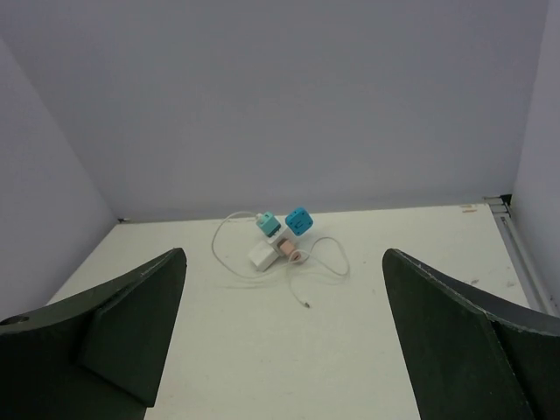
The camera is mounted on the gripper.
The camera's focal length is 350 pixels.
Looking through the camera, the surface at column 130, row 191 is about 108.3 cm away.
From the viewpoint of this photo, the surface at column 349, row 24 is 66.9 cm away.
The distance between the lens and the surface at column 241, row 147 is 89.5 cm.
Looking through the camera, the surface at column 485, row 254 is about 70.0 cm away.
The surface at column 446, row 212 has a depth from the camera of 82.4 cm.
Between the surface at column 515, row 171 and the surface at column 44, row 386, the more distant from the lens is the surface at column 515, row 171.
